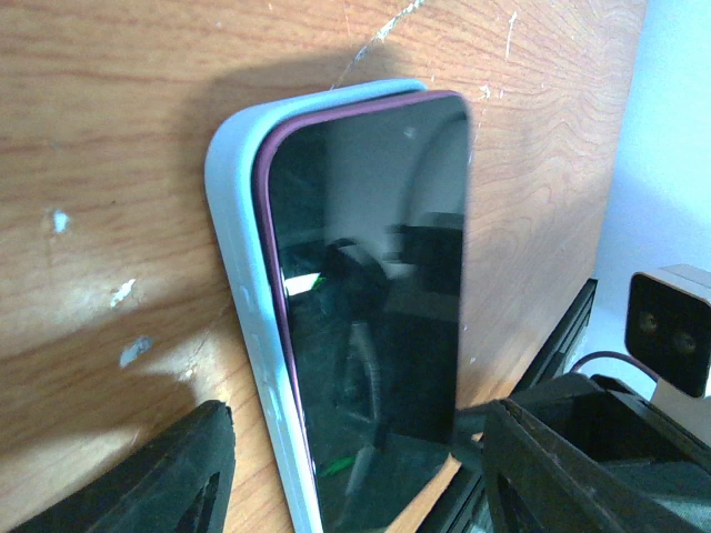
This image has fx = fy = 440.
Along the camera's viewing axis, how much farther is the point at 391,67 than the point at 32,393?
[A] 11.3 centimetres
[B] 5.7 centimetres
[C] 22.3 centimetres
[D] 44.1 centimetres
B

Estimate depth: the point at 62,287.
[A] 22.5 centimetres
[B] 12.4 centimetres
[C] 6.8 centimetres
C

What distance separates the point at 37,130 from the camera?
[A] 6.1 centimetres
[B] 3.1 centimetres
A

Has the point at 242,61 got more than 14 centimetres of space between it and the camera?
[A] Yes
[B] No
B

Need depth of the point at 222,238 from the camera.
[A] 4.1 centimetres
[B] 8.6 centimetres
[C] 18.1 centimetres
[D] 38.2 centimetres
B

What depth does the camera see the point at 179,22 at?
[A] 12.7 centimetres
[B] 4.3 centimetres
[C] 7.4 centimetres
C

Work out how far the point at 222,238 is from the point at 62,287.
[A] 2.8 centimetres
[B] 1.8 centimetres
A

